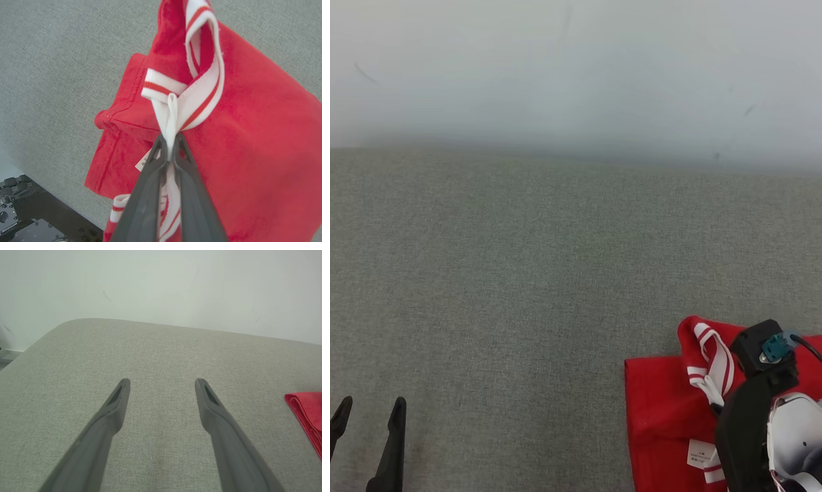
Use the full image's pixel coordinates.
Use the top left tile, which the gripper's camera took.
[request] How far into the scene is point 117,154, counting from the camera? Tell me briefly.
[reply] About 6.9 inches.
[request] How long would a straight line from point 321,52 to point 117,154 be? Answer in a sentence.
[reply] They're about 10.3 inches apart.
[request] Estimate how far from the lens point 118,87 is. Tell me briefly.
[reply] Maybe 7.3 inches.
